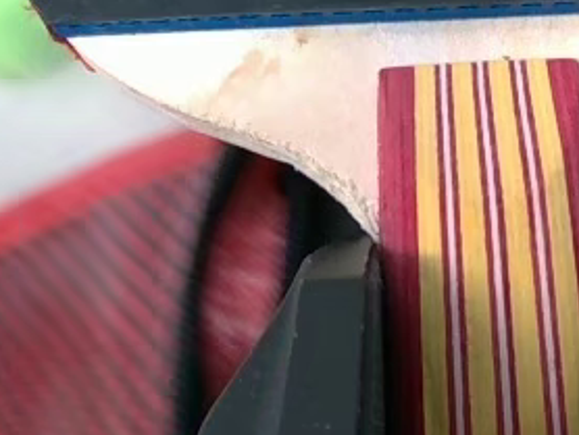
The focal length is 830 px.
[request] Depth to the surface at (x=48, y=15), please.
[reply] 11.2cm
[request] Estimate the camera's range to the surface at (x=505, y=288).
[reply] 8.1cm
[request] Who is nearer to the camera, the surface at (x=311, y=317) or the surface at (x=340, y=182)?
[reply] the surface at (x=311, y=317)
